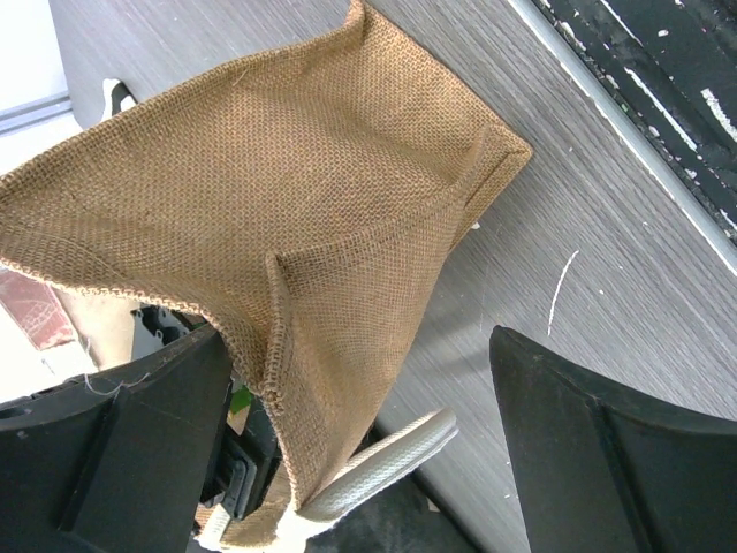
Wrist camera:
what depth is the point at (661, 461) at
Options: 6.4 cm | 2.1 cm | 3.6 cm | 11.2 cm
6.4 cm
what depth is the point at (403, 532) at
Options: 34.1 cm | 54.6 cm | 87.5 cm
54.6 cm
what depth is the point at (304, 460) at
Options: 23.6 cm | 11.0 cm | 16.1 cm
16.1 cm
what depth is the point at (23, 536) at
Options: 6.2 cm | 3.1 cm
6.2 cm
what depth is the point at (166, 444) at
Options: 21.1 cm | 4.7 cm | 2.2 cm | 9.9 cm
9.9 cm
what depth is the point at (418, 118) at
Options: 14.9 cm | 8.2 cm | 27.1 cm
27.1 cm
